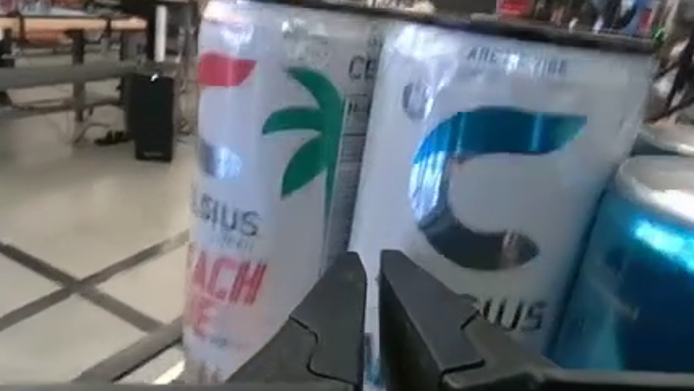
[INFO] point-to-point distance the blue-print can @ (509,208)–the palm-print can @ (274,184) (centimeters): 5.9
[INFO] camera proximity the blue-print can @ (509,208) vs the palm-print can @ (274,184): blue-print can
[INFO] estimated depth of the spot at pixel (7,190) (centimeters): 269.2
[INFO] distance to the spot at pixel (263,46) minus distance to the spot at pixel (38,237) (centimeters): -217.5
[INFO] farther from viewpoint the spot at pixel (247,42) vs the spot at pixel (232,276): spot at pixel (232,276)
